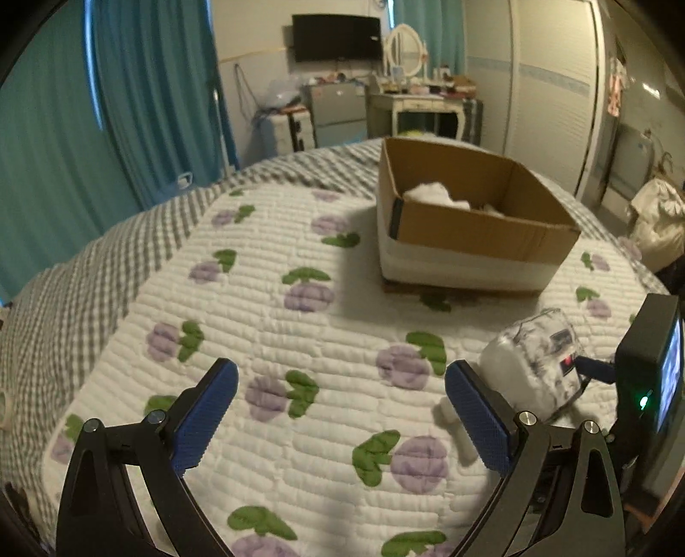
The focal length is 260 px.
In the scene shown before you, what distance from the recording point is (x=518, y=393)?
0.477ft

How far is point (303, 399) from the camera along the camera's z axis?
207 millimetres

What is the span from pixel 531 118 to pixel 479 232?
94.10 inches

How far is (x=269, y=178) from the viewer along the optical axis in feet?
1.401

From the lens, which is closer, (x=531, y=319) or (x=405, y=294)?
(x=531, y=319)

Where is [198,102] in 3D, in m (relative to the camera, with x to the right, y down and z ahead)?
(-1.041, -1.371, 1.391)

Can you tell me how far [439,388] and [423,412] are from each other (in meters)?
0.027

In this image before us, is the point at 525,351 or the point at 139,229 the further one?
the point at 139,229

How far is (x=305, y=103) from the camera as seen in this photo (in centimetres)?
142.6

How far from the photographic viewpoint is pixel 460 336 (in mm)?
235

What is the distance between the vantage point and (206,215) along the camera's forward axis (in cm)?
37.7

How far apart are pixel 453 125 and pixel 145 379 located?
260.1cm

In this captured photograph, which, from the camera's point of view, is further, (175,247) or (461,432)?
(175,247)

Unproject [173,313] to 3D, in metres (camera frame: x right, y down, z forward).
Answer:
(-0.186, 0.029, 0.255)

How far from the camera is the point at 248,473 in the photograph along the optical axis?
162mm

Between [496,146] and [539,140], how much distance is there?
515 mm

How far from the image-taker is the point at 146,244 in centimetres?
33.4

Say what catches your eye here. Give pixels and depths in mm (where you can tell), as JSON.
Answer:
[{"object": "pack", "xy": [535, 364], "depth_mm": 146}, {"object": "box", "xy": [471, 227], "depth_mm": 199}, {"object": "grey checked sheet", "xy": [64, 291]}]
